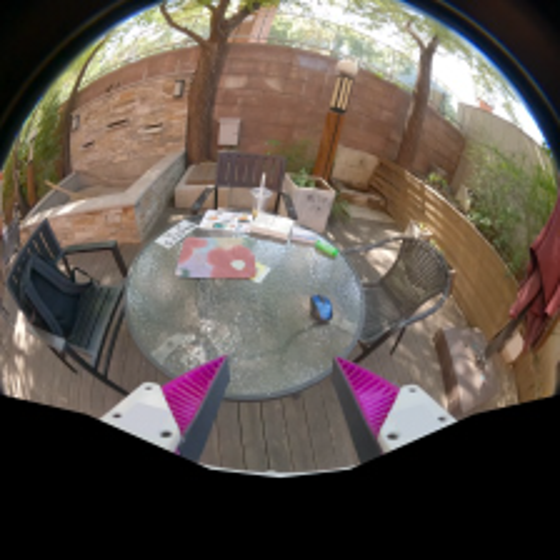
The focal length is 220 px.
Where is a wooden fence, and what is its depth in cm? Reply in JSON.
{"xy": [463, 238], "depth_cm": 176.4}
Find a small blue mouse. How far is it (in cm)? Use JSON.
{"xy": [321, 311], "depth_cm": 58.2}
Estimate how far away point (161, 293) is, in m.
0.55
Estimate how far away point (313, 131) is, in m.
3.02
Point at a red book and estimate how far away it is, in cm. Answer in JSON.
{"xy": [221, 256], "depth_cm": 70.2}
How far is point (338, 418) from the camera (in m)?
1.01
